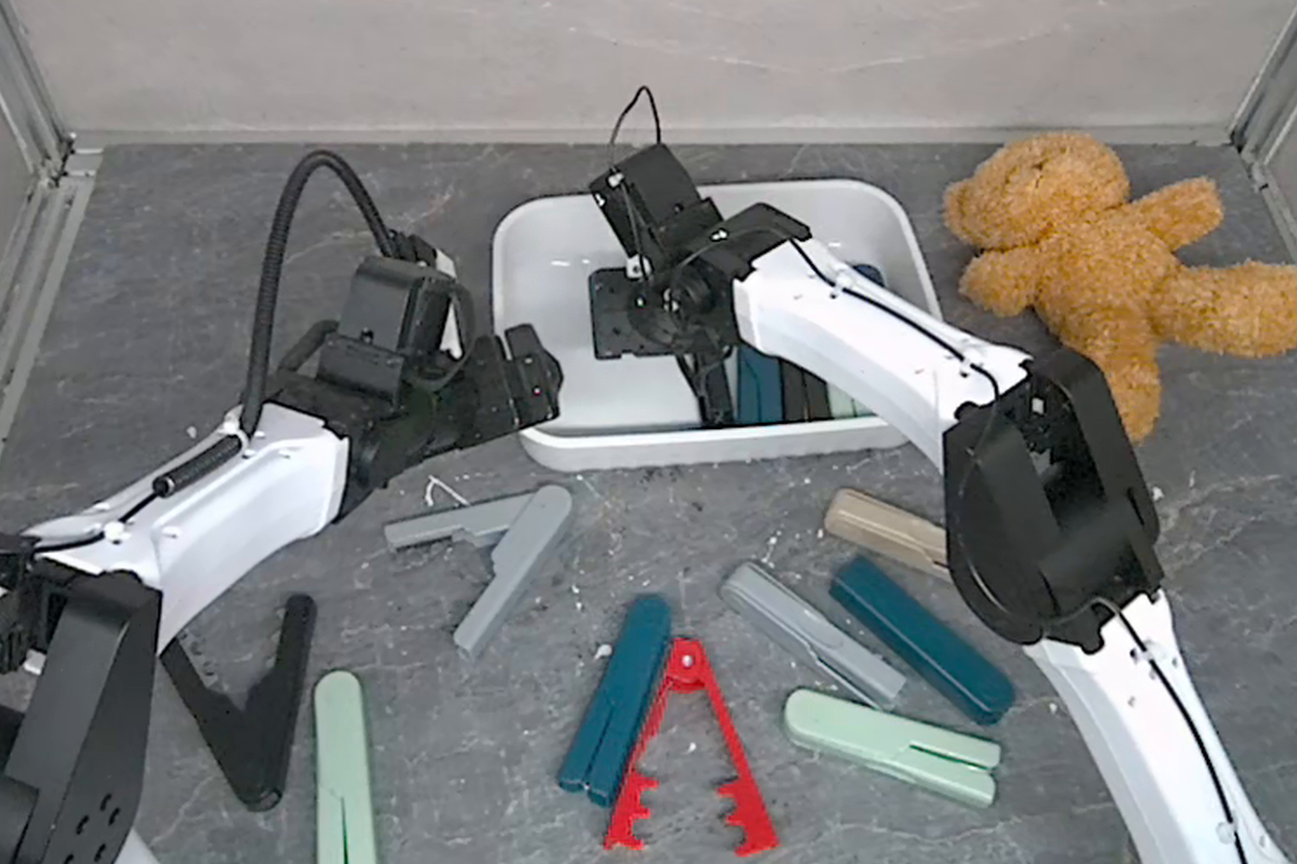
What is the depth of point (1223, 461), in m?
1.013
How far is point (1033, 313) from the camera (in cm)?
107.5
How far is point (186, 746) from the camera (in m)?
0.865
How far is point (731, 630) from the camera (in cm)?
92.0
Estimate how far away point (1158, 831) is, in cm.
65.2
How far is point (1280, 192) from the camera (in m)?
1.264
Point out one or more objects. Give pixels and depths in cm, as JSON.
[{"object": "grey closed pliers", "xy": [858, 666], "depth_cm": 86.5}, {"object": "teal closed pliers", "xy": [621, 711], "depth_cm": 85.8}, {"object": "grey open pliers", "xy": [531, 524], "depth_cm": 95.3}, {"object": "brown teddy bear", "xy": [1057, 228], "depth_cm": 107.0}, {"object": "red open pliers", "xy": [685, 670], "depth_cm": 87.5}]
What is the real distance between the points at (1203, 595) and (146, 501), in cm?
77.4
